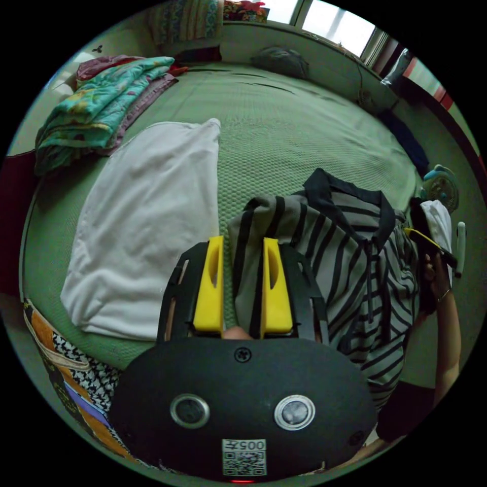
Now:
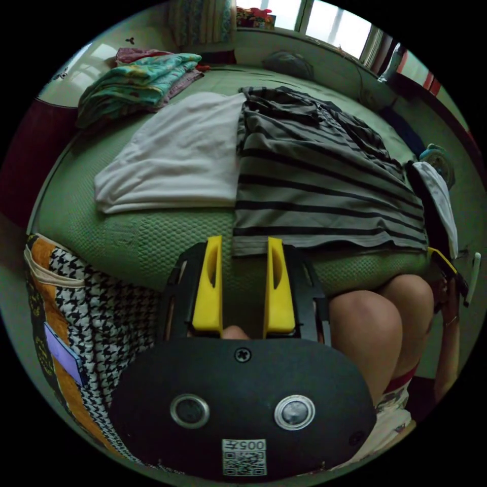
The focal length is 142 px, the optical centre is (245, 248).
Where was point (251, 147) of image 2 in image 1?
hidden
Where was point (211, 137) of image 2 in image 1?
[160, 240]
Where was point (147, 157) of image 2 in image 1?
[98, 267]
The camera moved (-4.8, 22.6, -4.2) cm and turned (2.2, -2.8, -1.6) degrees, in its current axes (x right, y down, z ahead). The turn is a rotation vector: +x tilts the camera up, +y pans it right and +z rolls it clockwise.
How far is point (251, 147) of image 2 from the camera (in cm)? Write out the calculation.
Match in image 1: hidden, so can't triangulate
Depth ~ 20.9 cm
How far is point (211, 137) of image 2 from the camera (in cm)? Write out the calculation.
Match in image 1: (160, 240)
Lens distortion: too large to triangulate
Depth ~ 24.6 cm
